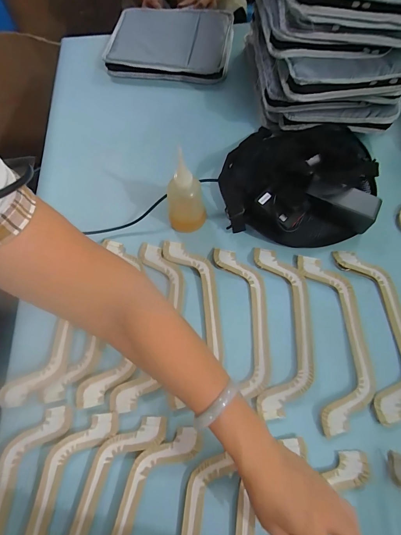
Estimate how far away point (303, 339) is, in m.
0.466
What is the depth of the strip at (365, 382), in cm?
46.8
